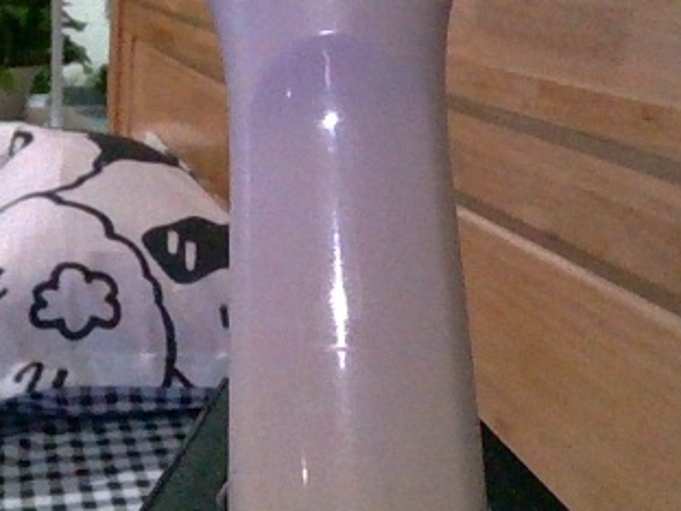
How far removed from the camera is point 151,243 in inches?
29.40

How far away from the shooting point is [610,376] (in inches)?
19.05

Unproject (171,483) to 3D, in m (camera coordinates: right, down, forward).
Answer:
(-0.016, 0.021, 0.080)

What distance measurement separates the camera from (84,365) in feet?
2.278

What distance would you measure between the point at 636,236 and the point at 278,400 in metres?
0.420

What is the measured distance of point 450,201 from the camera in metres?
0.089

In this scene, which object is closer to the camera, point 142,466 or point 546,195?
point 546,195

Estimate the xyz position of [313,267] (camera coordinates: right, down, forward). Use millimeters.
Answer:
(-3, 1, 81)

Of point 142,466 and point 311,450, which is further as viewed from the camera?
point 142,466

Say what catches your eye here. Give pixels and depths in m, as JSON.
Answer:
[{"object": "pale brush handle", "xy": [335, 121], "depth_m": 0.087}]

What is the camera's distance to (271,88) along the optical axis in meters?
0.090

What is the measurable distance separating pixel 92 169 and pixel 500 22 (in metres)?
0.442

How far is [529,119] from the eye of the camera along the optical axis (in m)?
0.537

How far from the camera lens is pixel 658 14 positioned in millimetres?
452

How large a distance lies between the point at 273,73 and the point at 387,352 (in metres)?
0.032

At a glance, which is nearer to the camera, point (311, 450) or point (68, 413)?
point (311, 450)

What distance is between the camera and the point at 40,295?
68.5cm
